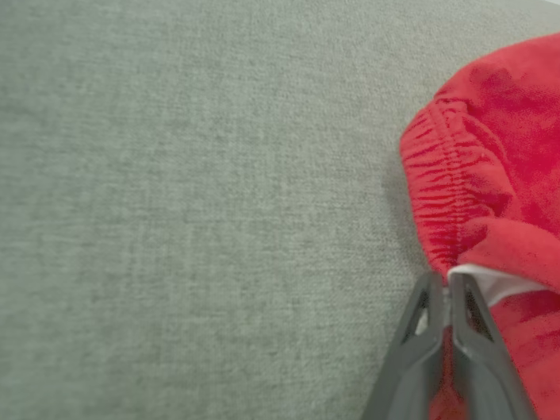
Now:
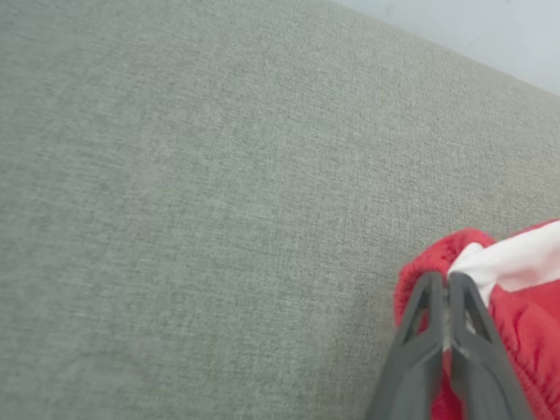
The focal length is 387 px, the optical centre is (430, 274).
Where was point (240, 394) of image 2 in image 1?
[151, 140]
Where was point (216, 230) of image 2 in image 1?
[111, 27]
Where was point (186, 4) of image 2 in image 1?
out of view
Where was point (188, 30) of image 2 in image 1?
out of view
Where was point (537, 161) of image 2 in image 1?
[453, 3]
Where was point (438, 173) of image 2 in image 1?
[347, 0]
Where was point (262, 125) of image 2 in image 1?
out of view
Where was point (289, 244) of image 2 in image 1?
[192, 38]
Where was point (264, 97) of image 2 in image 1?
out of view
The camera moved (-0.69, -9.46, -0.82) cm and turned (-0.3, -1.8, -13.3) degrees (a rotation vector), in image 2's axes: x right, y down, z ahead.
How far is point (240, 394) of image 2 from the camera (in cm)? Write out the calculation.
Same point in image 1: (151, 140)
Lens distortion: too large to triangulate
Depth by eye ≈ 12.0 cm
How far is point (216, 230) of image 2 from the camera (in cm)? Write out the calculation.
Same point in image 1: (111, 27)
Lens distortion: too large to triangulate
Depth by eye ≈ 14.0 cm
